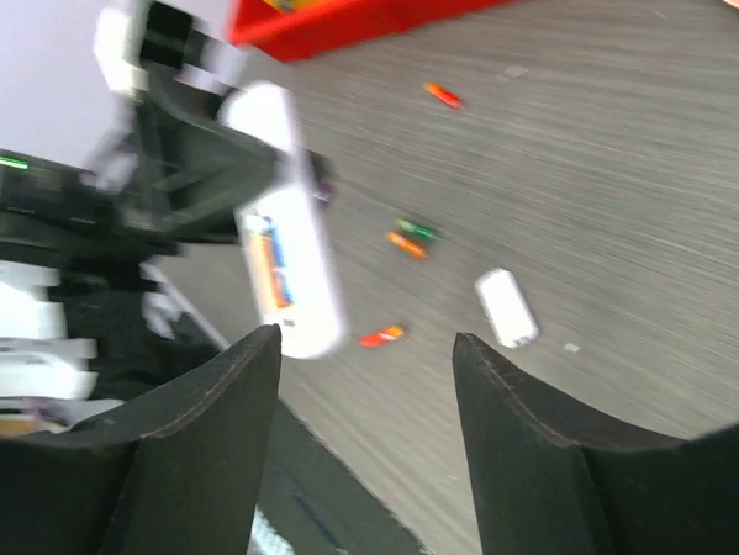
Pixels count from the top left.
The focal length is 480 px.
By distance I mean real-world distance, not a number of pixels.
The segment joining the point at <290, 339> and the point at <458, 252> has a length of 21.2 centimeters.
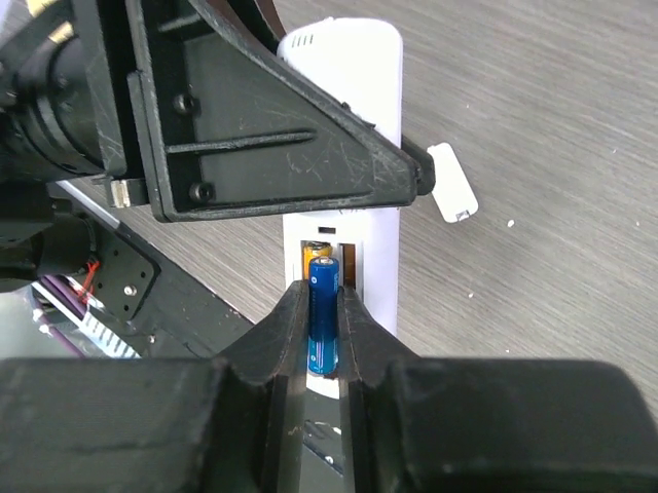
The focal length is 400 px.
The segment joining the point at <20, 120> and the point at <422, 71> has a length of 26.7 centimeters.
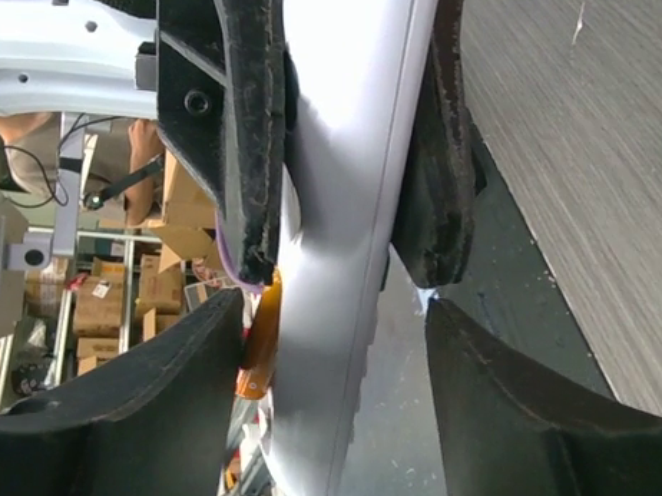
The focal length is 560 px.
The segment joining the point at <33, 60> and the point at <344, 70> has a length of 28.0 centimeters.
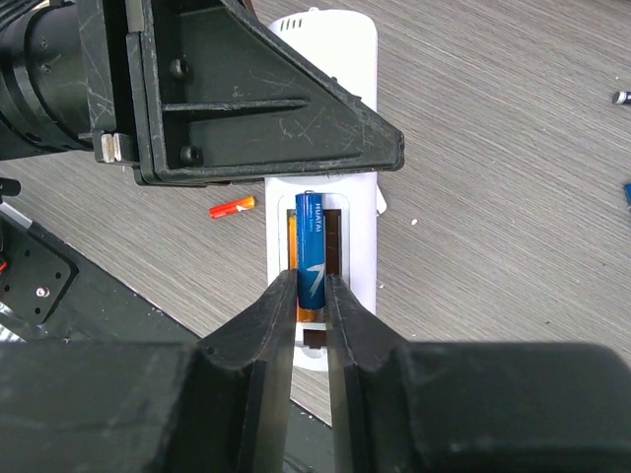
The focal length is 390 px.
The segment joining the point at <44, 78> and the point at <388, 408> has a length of 17.0 centimeters.
